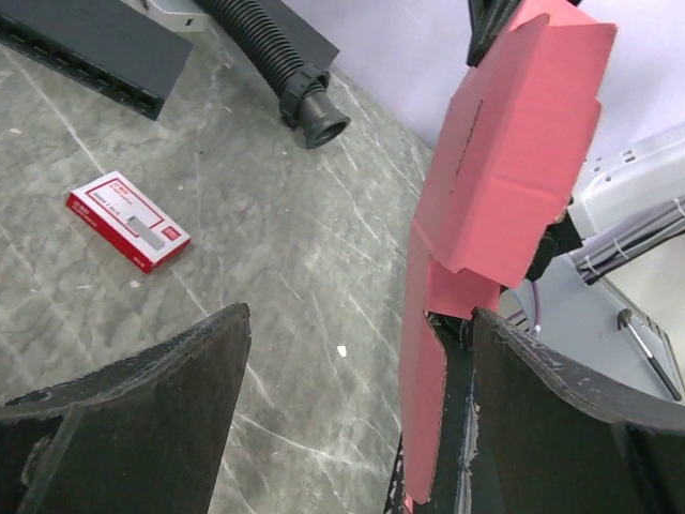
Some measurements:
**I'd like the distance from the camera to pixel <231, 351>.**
13.3 cm

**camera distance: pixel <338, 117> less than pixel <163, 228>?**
No

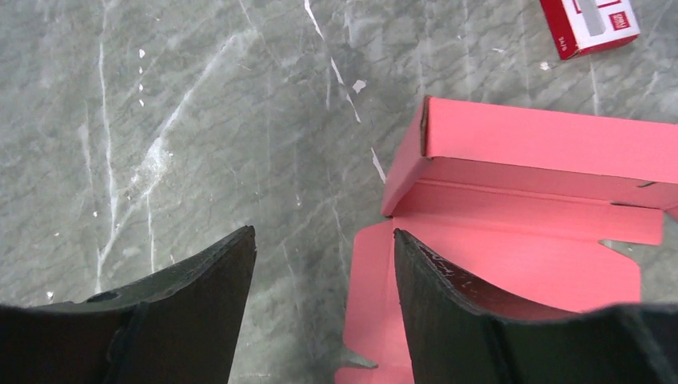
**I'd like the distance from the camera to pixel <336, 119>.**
19.8 cm

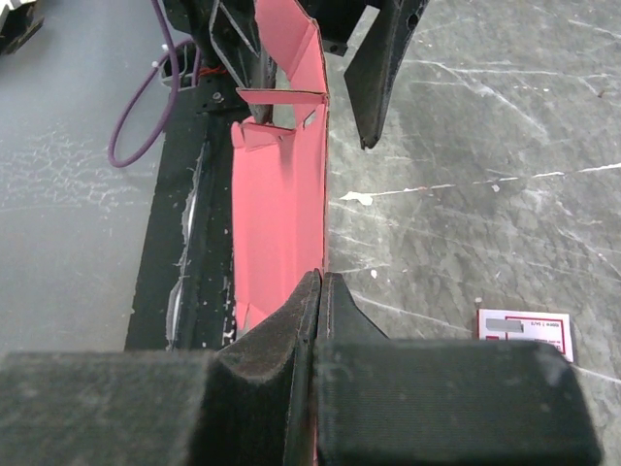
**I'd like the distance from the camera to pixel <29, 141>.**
61.5 cm

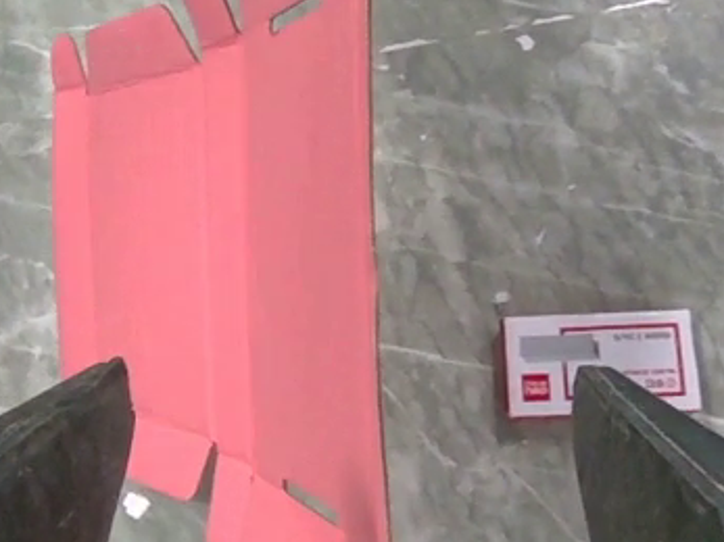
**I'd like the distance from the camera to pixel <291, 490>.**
23.8 cm

